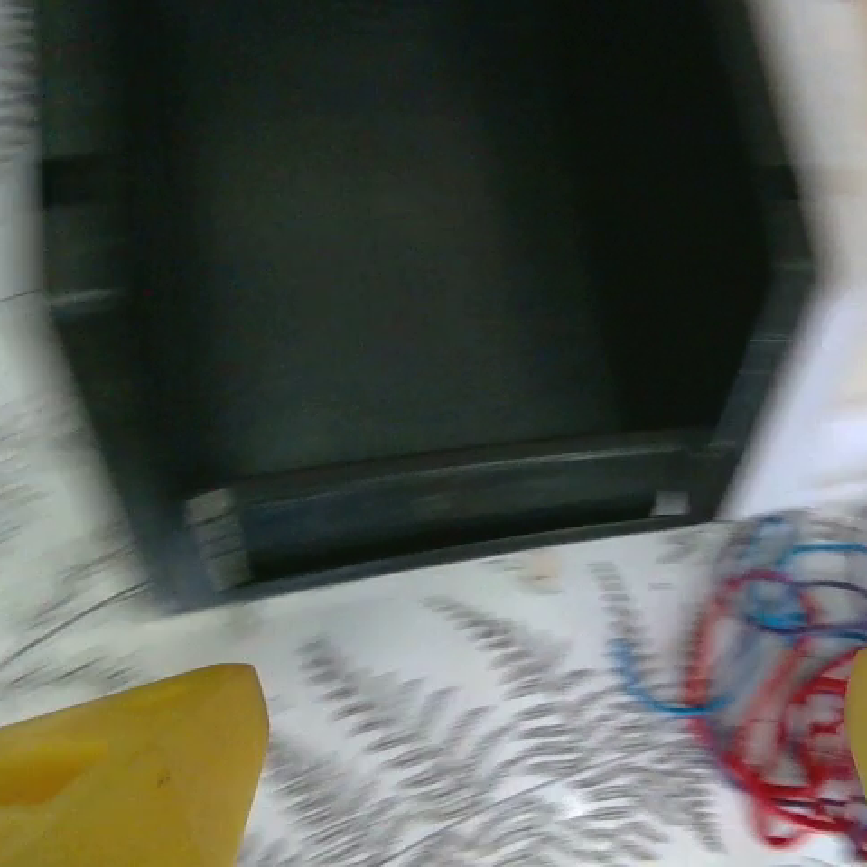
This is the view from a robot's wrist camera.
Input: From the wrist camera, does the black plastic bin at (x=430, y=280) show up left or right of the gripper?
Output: Left, judging by the image.
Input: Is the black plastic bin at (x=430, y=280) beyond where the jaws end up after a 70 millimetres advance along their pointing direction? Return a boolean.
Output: True
